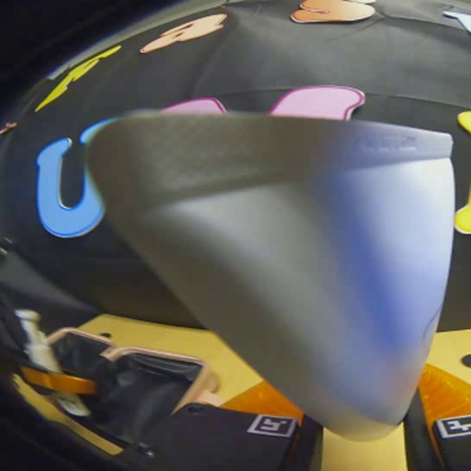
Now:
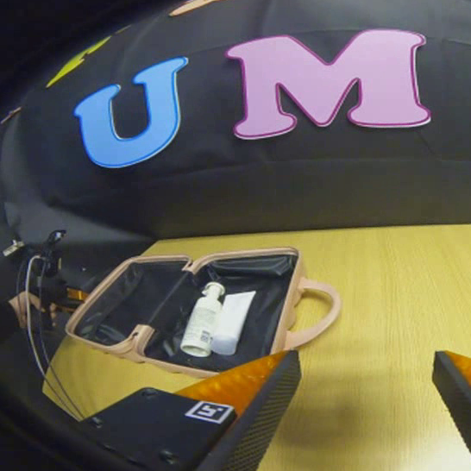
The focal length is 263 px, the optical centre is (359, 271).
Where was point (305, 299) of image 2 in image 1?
hidden
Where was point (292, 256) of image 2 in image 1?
[200, 367]
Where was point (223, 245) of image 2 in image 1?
[155, 335]
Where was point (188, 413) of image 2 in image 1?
on the gripper
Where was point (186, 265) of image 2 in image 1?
[106, 351]
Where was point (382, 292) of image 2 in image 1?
hidden
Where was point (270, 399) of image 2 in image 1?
on the gripper
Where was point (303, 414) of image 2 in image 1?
out of view
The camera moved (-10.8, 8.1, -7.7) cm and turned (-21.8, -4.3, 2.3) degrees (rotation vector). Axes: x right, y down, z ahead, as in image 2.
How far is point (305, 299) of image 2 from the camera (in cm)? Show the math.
In image 1: hidden, so can't triangulate
Depth by eye ≈ 45.2 cm
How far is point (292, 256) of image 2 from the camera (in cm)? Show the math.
In image 1: (200, 367)
Lens distortion: too large to triangulate
Depth by eye ≈ 47.9 cm
